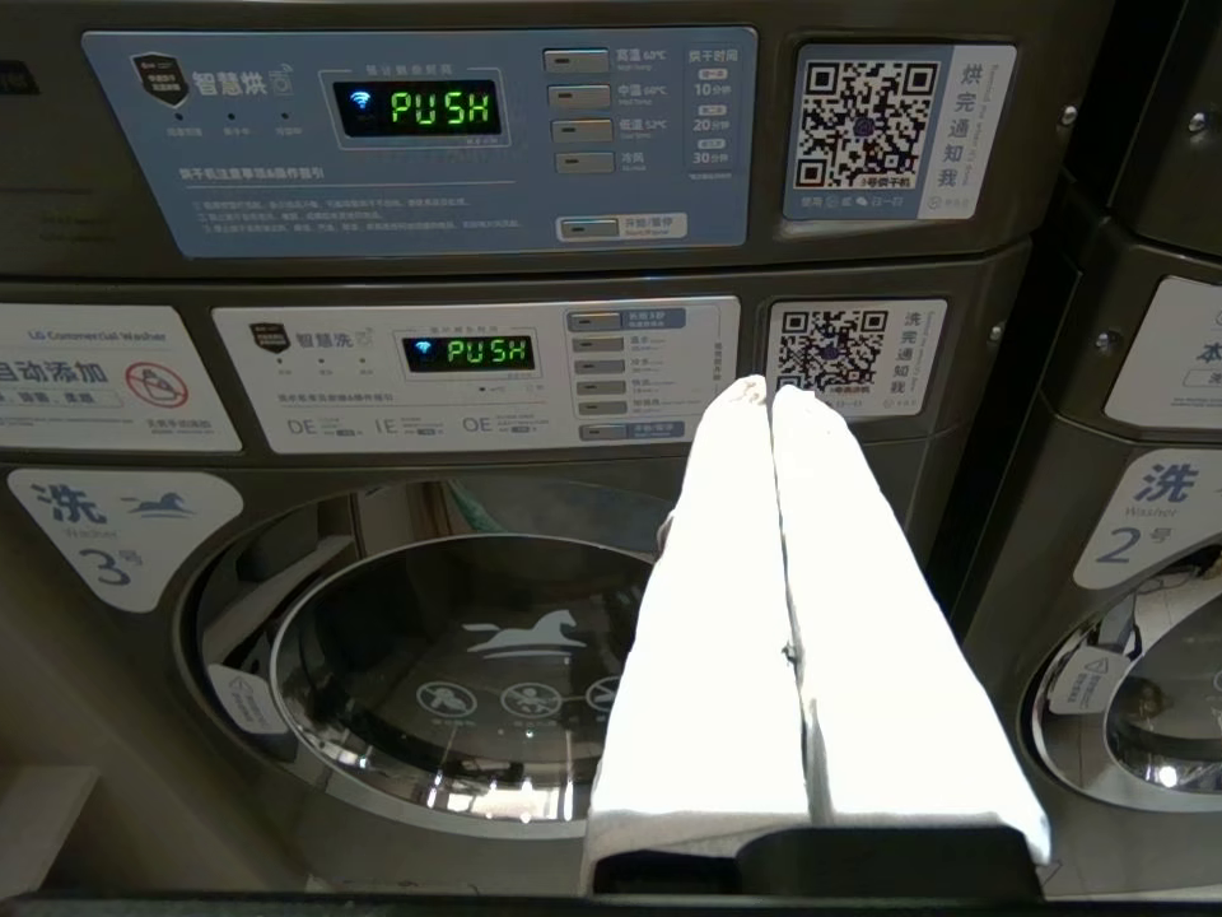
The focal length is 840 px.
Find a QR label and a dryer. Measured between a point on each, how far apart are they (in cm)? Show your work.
QR label: pixel (870, 97), depth ≈ 39.1 cm
Dryer: pixel (360, 259), depth ≈ 42.4 cm
Offset across the image ≈ 26.0 cm
Depth offset = 42.4 − 39.1 = 3.3 cm
Distance = √(offset across the image² + depth offset²) = √(26.0² + 3.3²) = 26.2 cm
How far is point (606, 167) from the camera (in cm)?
39.7
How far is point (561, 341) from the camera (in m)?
0.47
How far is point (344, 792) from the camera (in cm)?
85.2
